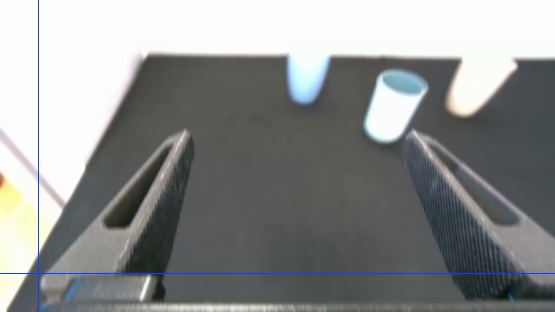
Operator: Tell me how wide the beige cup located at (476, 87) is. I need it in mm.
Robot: 79 millimeters
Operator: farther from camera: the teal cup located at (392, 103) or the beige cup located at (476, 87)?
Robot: the beige cup
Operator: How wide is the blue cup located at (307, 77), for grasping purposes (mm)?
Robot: 69 millimeters
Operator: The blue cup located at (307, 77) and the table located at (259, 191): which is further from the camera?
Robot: the blue cup
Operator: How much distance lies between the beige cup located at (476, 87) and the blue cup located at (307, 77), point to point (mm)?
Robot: 295 millimeters
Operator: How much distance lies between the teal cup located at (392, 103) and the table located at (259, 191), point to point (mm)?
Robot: 235 millimeters
